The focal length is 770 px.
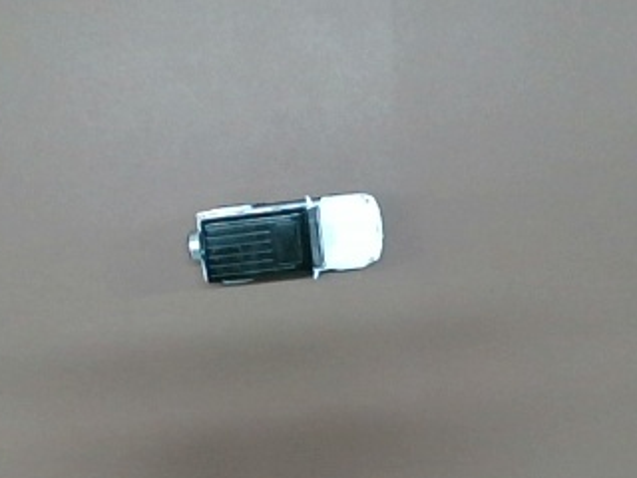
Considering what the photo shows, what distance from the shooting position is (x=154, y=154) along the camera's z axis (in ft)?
1.765

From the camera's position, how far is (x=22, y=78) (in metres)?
0.528

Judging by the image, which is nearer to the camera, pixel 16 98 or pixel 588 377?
pixel 16 98

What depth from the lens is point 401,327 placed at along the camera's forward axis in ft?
1.833

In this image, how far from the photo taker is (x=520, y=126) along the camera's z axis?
0.549 meters

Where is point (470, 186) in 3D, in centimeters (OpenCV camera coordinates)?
(10.5, -3.6, 55.2)

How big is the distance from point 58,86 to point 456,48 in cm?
27.4

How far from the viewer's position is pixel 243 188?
1.784 feet

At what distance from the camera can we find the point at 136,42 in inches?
20.86

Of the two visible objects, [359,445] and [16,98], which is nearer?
[16,98]

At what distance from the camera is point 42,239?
1.769 ft

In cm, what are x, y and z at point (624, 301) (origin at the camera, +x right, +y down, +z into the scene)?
(21.7, 4.6, 56.5)

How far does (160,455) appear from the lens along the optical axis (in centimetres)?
55.8

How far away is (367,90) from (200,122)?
0.117 meters

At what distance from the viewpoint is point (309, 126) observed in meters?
0.542

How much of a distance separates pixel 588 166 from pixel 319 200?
0.618 ft

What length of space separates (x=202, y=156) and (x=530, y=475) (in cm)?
33.5

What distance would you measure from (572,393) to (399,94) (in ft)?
0.818

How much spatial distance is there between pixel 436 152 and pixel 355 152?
0.057 metres

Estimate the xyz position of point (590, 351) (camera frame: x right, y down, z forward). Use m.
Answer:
(0.195, 0.082, 0.567)
